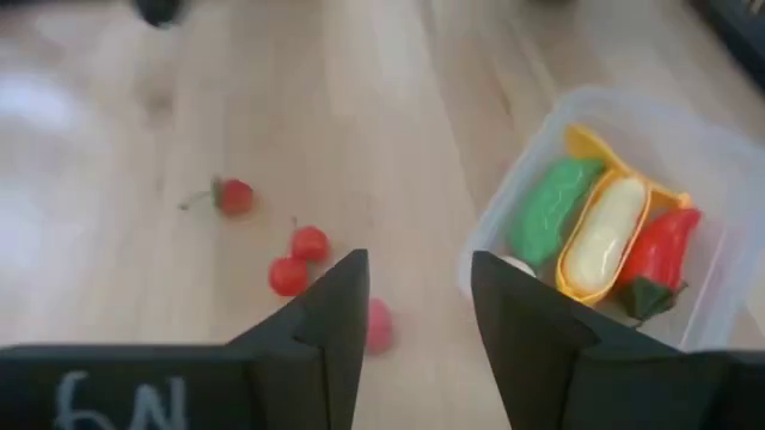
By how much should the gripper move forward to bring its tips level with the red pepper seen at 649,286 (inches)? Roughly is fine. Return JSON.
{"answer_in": 4}
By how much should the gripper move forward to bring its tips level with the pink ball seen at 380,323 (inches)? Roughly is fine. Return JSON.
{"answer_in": 4}
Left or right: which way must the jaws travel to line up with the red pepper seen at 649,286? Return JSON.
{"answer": "right"}
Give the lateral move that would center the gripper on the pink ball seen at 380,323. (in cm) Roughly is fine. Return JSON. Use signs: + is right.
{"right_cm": -1}
